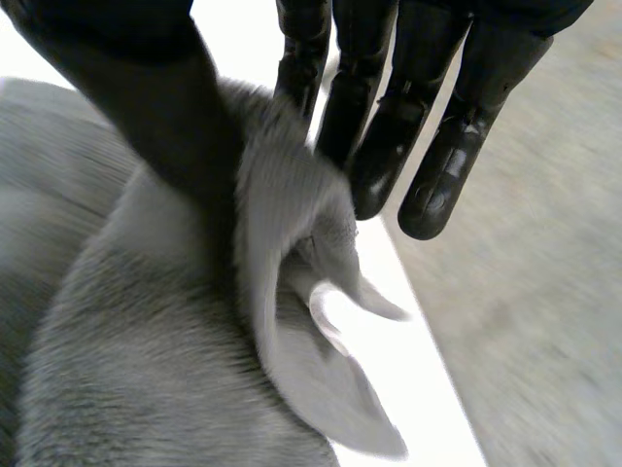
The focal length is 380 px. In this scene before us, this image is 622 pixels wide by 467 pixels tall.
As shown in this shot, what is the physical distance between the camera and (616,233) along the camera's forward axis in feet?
1.627

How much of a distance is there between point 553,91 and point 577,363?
39.0cm

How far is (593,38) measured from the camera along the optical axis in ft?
1.811

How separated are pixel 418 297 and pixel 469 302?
81 millimetres

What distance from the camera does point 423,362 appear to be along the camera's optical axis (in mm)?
526

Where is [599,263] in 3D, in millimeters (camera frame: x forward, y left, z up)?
(500, -385, -43)

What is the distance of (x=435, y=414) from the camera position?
478 mm

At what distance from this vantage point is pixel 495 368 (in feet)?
1.795

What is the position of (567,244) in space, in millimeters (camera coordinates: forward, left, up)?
(525, -359, -20)

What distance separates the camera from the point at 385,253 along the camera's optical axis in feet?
2.029

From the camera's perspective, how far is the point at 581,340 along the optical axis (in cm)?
49.6

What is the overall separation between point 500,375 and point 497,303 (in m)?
0.101

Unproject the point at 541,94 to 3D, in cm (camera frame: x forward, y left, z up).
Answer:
(58.0, -35.8, 20.7)

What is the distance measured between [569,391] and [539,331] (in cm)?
7.9

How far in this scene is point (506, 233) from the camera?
0.573m

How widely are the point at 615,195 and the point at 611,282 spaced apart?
0.117m

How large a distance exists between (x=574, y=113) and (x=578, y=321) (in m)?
0.295

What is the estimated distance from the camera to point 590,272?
50.4 centimetres
